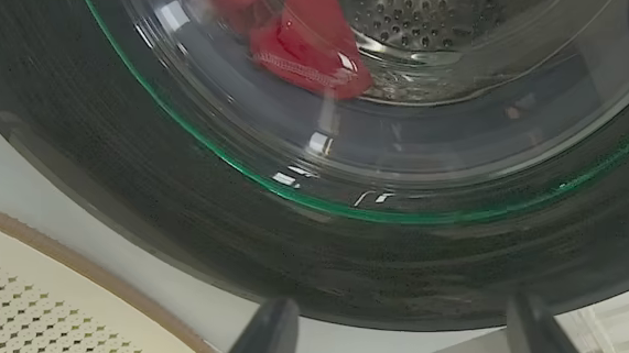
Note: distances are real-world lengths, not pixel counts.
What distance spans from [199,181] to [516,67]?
0.217m

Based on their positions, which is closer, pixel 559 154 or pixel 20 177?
pixel 559 154

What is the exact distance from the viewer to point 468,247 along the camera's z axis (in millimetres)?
338

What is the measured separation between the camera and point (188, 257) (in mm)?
375

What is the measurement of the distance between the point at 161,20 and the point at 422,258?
21.5 cm

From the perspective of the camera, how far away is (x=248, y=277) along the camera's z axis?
1.213ft

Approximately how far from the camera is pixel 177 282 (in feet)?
1.480

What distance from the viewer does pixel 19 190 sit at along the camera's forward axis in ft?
1.365

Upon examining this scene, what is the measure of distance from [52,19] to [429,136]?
22.3 centimetres

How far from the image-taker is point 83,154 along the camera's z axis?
13.62 inches

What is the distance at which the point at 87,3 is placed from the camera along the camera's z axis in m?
0.312

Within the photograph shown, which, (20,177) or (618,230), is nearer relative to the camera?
(618,230)

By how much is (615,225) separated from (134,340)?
1.266 ft

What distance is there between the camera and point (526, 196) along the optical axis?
1.047 feet

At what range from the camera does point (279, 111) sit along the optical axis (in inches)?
14.29

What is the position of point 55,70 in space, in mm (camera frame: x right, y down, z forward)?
(-139, -57, 321)

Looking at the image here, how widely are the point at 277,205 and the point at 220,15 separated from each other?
0.413 ft

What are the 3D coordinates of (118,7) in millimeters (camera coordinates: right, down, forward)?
(-106, -92, 323)

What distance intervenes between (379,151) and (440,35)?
91 millimetres

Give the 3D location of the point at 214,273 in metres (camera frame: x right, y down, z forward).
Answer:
(-0.066, 0.067, 0.374)
